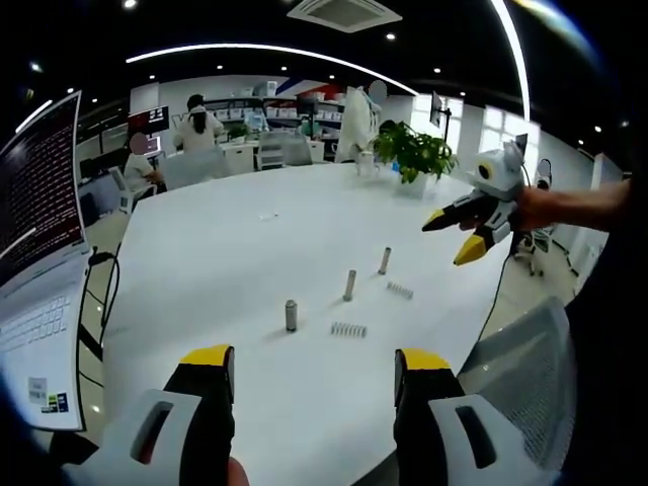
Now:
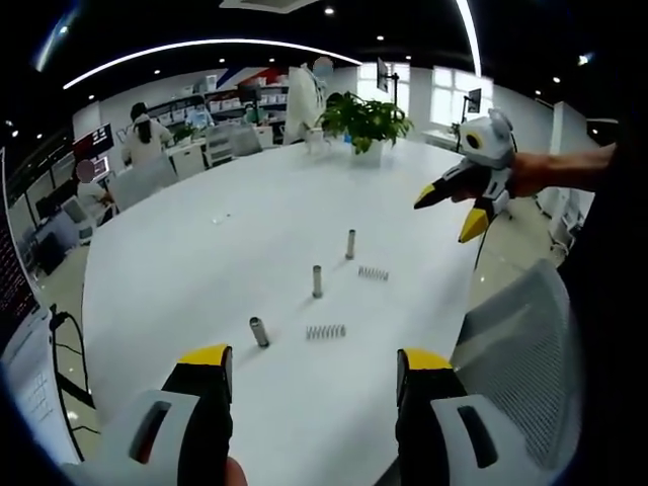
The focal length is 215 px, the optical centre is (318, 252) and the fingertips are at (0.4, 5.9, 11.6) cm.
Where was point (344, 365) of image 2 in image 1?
[360, 361]
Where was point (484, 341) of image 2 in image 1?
[489, 368]
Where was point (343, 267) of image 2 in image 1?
[374, 280]
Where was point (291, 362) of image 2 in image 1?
[312, 350]
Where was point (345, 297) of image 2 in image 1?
[372, 305]
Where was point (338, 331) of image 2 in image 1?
[360, 332]
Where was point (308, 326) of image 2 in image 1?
[334, 322]
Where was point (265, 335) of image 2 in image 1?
[295, 320]
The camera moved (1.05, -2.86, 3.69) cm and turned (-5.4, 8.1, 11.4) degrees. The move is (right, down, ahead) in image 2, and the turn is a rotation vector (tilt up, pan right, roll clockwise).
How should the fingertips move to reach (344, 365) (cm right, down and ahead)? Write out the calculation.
Match in image 1: (360, 361)
Lens distortion: significant, but it mostly cancels in the depth
With the camera's turn undone = (360, 361) rotated by (5.4, -8.1, -11.4) degrees = (346, 328)
Shift in y = 328 − 365 = -37 px
Pixels from centre = 328 − 252 = 76 px
Depth = (focal length × move down − pixels from centre × move ahead) ÷ shift = (215 × (-2.86) − 76 × 3.69) ÷ (-37) = (-614.9 − 280.44) ÷ (-37) = -895.34 ÷ (-37) = 24.2 cm
Right of the camera ≈ 3.2 cm
Down from the camera ≈ 14.2 cm
From the fingertips = (right, down, depth) − fingertips = (3.2, 14.2, 24.2) − (0.4, 5.9, 11.6) = (2.8, 8.3, 12.6) cm
Between the fingers? no
